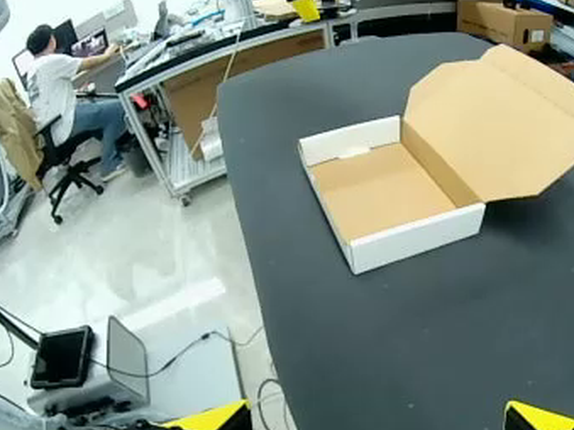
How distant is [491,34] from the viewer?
68.70 inches

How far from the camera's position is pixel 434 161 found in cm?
40.1

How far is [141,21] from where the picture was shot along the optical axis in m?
2.619

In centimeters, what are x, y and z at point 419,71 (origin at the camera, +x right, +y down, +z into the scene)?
(25.5, -30.8, 66.7)

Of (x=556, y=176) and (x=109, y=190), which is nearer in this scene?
(x=556, y=176)

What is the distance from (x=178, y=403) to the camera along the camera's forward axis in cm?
94.7

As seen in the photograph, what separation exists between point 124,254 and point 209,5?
5.356ft

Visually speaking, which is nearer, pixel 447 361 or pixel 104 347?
pixel 447 361

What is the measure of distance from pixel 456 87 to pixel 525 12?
195.3 cm

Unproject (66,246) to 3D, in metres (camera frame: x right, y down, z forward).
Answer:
(-1.416, 0.127, 1.949)

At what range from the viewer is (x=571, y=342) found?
222 mm

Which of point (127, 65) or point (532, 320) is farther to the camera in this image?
point (127, 65)

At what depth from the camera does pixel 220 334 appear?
110.3cm

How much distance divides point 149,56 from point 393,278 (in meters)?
1.582

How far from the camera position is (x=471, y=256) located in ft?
1.042

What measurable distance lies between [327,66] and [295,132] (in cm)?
29.8

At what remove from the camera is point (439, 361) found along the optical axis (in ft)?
0.829

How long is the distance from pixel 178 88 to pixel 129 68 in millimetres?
273

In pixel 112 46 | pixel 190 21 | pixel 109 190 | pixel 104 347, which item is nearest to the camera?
pixel 104 347

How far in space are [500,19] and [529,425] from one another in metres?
2.305

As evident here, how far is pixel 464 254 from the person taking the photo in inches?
12.64

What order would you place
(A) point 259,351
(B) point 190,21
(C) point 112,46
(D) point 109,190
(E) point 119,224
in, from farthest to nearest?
(C) point 112,46
(D) point 109,190
(E) point 119,224
(B) point 190,21
(A) point 259,351

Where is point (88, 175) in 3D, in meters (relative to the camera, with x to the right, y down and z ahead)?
(-1.595, -0.368, 2.523)
